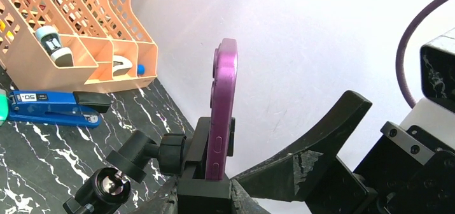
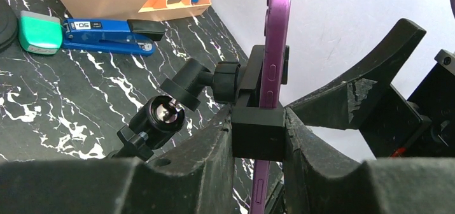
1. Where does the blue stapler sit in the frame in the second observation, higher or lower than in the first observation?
higher
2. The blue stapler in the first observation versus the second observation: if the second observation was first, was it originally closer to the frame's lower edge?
no
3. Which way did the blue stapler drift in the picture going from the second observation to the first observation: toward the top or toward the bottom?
toward the bottom
